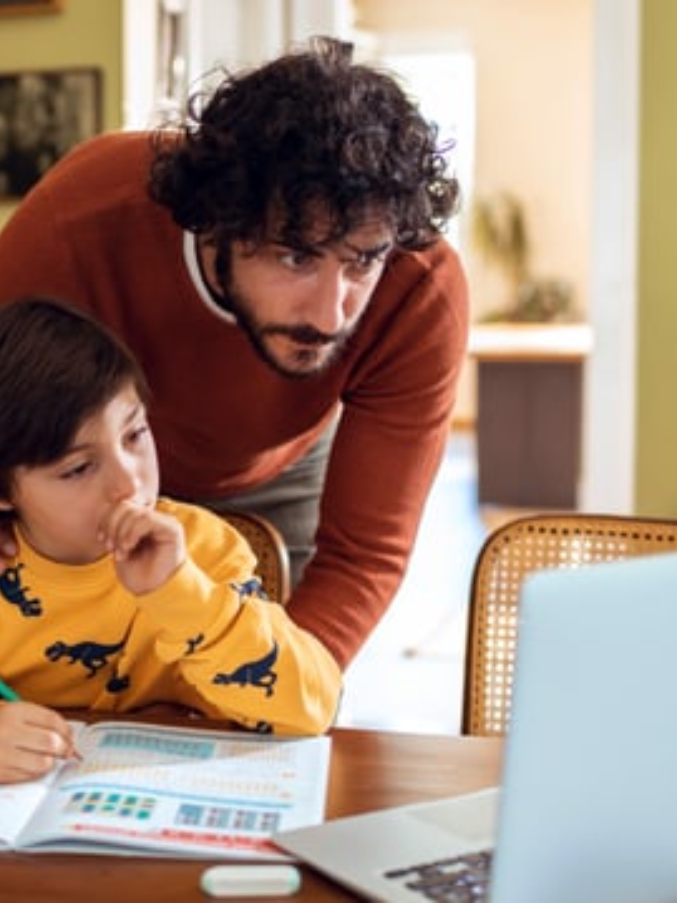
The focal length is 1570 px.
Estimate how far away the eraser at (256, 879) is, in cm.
98.2
